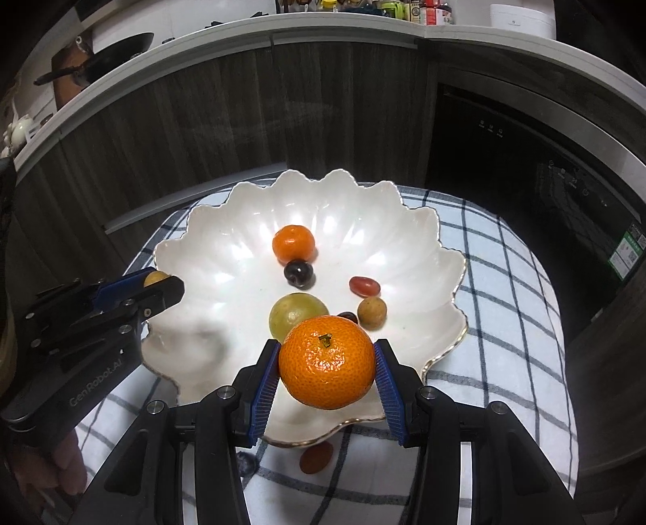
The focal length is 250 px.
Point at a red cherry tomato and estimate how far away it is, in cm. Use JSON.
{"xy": [365, 286], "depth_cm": 22.6}
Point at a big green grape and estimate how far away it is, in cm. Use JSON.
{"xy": [295, 312], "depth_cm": 17.5}
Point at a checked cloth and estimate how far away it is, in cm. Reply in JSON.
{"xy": [504, 323], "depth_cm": 20.3}
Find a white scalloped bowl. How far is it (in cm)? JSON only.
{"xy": [226, 258], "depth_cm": 26.9}
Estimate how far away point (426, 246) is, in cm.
21.6
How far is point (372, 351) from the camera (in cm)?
10.6
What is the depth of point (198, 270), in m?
0.243
